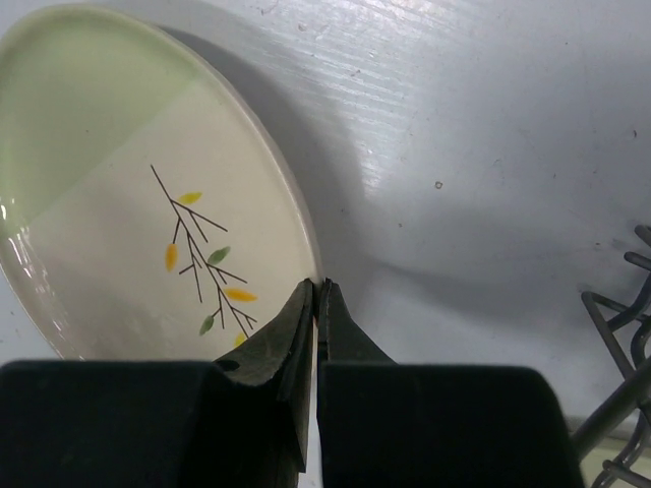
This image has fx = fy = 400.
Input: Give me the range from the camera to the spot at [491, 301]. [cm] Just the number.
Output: 16.5
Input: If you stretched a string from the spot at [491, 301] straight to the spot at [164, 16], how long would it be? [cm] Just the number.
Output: 17.5
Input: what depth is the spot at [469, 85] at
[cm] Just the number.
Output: 13.7
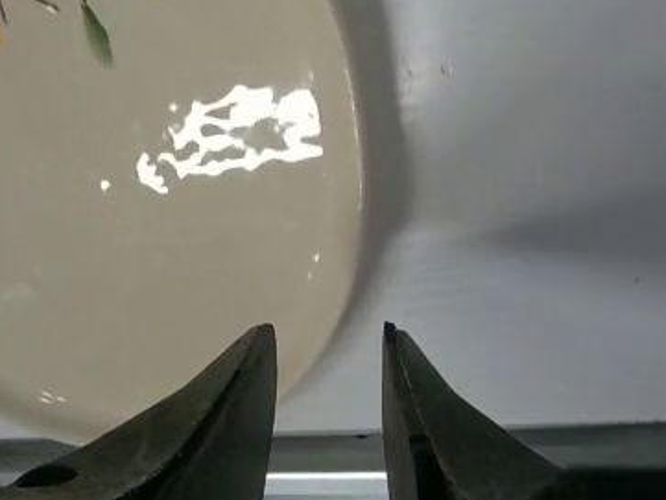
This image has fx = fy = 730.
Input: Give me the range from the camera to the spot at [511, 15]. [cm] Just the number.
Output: 14.5
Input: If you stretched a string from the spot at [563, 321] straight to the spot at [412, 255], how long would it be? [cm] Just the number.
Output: 4.0
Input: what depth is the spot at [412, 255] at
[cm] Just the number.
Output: 17.8
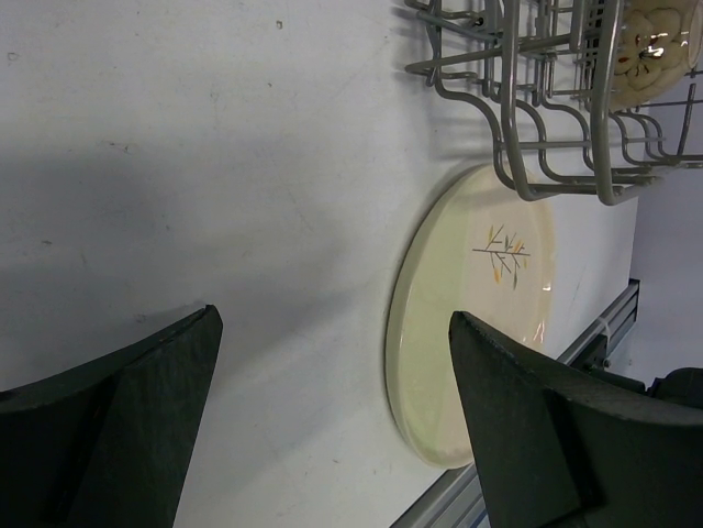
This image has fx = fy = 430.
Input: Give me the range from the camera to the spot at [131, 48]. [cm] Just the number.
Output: 12.5
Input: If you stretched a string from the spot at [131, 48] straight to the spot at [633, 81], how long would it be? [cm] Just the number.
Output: 40.1
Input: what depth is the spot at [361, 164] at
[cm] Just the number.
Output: 20.0
